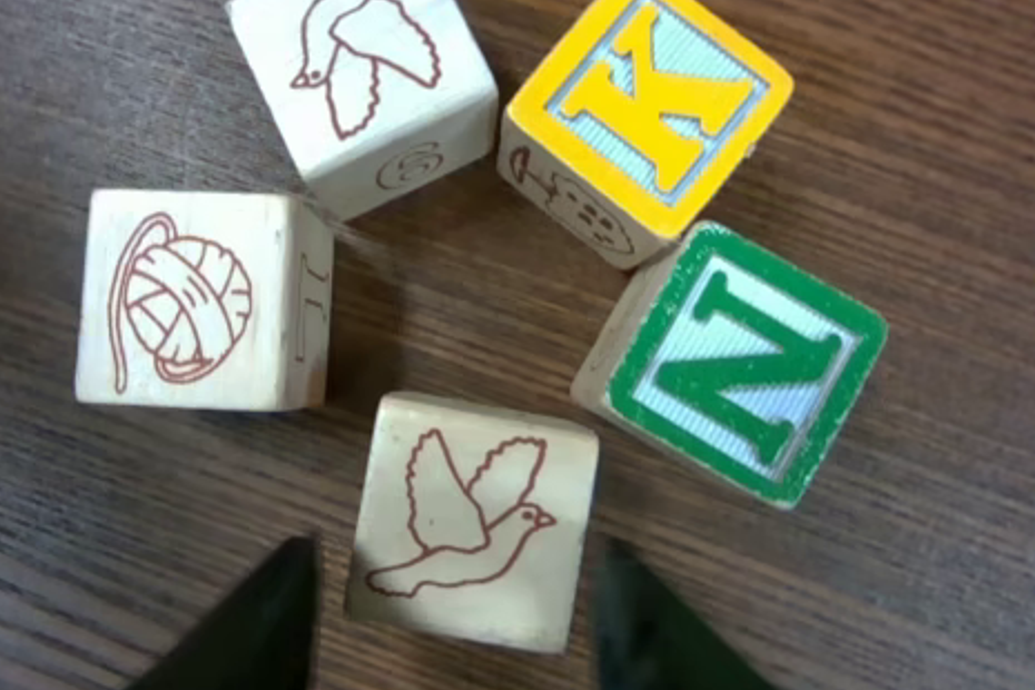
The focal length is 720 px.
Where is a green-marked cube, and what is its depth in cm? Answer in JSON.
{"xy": [733, 357], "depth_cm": 9.6}
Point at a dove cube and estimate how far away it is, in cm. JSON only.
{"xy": [352, 30], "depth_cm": 10.1}
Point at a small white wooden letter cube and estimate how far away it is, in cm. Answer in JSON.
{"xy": [475, 508], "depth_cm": 9.5}
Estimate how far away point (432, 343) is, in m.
0.127
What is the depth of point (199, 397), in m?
0.097
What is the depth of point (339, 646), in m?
0.123
